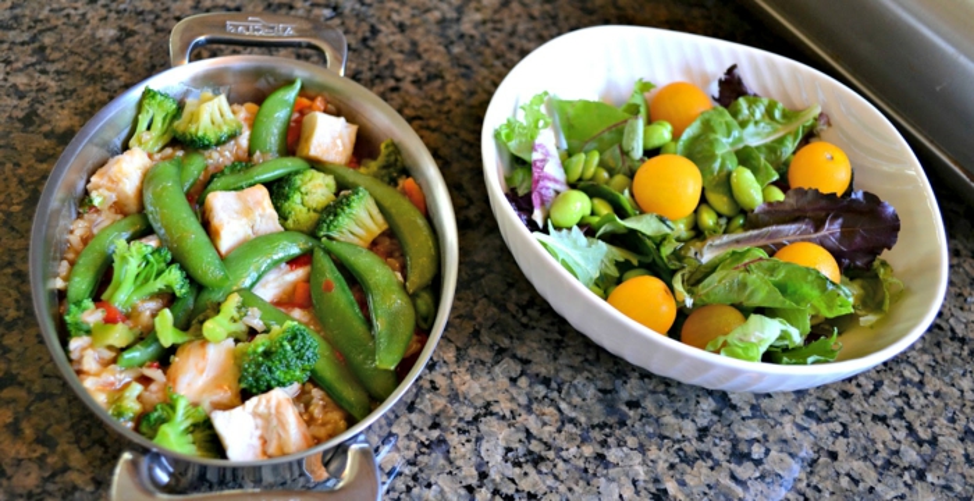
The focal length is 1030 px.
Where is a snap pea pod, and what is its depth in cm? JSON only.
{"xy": [347, 326], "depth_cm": 38.3}
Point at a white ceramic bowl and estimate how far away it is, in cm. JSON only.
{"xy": [765, 77], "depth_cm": 47.3}
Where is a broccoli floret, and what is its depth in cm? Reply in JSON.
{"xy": [142, 274], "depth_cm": 37.0}
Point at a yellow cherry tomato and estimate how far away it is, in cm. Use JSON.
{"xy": [668, 187], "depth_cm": 41.8}
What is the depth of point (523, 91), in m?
0.443
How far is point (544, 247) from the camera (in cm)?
39.7
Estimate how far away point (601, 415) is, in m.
0.398
